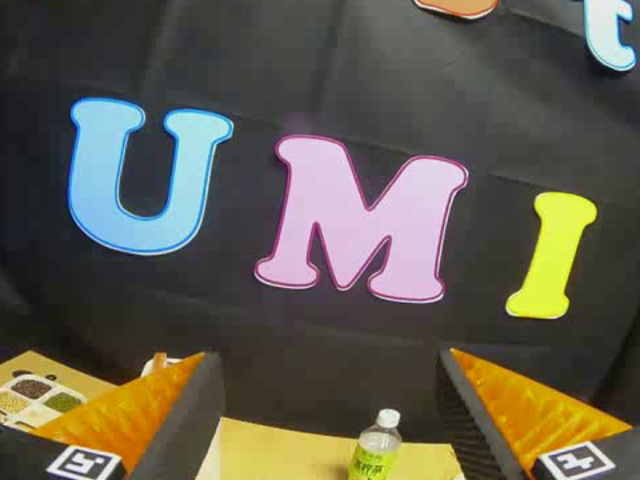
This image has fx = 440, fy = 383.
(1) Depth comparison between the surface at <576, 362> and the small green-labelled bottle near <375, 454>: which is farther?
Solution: surface at <576, 362>
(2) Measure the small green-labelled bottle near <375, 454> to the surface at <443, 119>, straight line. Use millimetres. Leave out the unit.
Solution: 651
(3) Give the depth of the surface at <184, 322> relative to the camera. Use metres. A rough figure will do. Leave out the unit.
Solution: 0.79
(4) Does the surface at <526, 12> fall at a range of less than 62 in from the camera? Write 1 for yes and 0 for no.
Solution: 1
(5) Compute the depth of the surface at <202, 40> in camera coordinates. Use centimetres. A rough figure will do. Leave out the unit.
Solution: 71
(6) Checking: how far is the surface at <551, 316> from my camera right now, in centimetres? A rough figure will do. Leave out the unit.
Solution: 83
